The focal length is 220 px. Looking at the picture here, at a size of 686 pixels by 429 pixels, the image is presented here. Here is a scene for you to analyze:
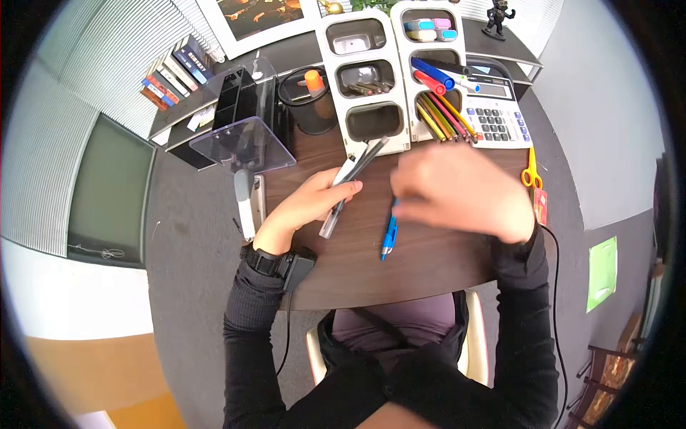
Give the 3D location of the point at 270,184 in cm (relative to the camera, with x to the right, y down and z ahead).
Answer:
(-11.6, -4.4, 38.2)

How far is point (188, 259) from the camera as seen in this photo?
3.954 feet

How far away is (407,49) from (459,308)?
2.092 feet

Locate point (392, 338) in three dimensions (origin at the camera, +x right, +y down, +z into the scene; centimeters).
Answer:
(11.9, 26.6, 38.4)

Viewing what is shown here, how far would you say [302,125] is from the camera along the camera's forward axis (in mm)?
385

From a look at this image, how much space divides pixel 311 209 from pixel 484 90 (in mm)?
408

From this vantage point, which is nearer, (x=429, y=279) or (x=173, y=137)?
(x=429, y=279)

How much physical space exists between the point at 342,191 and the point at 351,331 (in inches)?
13.60

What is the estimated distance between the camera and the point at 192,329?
43.68 inches

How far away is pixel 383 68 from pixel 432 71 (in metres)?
0.10

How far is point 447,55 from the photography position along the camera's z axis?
0.922ft

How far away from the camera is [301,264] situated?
0.942ft

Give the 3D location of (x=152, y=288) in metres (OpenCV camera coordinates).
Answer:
(-1.507, 0.652, 1.246)

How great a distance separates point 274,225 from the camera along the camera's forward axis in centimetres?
26.6

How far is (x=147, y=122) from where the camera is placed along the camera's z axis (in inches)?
50.90

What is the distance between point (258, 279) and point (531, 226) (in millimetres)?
316

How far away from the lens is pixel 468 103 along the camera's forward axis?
1.059 feet

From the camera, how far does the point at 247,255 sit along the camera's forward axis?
0.901ft

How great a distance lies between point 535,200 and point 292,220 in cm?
41.1
